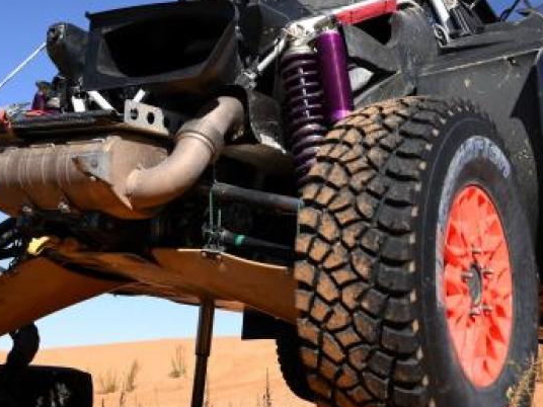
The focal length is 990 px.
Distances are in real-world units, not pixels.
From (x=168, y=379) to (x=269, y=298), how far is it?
37.3 feet

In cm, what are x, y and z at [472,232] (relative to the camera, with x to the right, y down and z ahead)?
(76, 11, 385)

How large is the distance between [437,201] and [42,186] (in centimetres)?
152

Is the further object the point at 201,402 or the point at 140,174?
the point at 201,402

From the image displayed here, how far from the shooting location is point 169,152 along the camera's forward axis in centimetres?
405

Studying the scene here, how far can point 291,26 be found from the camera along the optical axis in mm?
4125

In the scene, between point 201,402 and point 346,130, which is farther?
point 201,402

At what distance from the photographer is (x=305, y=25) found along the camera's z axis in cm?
414

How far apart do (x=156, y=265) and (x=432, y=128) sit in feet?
4.54

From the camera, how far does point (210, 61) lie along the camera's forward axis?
3868mm

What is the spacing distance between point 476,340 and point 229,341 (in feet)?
63.6

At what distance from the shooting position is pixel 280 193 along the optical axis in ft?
15.1

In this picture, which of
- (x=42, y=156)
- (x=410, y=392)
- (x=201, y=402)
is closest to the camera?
(x=410, y=392)

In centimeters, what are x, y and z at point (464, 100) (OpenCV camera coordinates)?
(78, -42, 408)

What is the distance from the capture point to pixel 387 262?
3327 mm

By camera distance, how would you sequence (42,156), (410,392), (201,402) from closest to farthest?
(410,392), (42,156), (201,402)

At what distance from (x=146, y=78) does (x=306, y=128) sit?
0.68m

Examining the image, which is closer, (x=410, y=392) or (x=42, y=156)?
(x=410, y=392)

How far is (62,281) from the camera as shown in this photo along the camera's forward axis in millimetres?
4811

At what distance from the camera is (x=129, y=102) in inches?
146

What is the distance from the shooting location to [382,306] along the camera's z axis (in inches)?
129

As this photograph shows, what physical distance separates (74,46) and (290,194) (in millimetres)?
1209

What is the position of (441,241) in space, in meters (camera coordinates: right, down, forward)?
(0.58, 0.13, 3.50)
